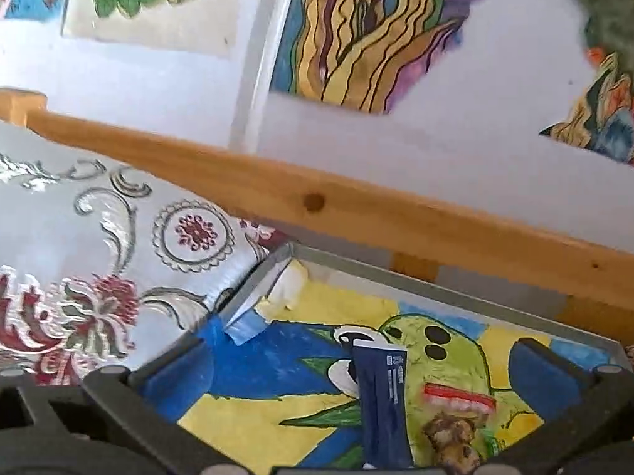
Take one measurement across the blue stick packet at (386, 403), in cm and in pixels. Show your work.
True size ~ 3.2 cm
Opposite edges: (360, 405), (404, 403)
Apparent size = sqrt((404 - 360)**2 + (405 - 403)**2) = 44 px
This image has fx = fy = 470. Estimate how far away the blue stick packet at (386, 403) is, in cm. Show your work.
Distance = focal length * true size / apparent size = 470 * 3.2 / 44 = 34.2 cm
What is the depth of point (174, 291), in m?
0.320
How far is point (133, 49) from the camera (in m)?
0.482
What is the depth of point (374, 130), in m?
0.483
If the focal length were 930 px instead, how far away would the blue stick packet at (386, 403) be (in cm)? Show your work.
Distance = focal length * true size / apparent size = 930 * 3.2 / 44 = 67.6 cm
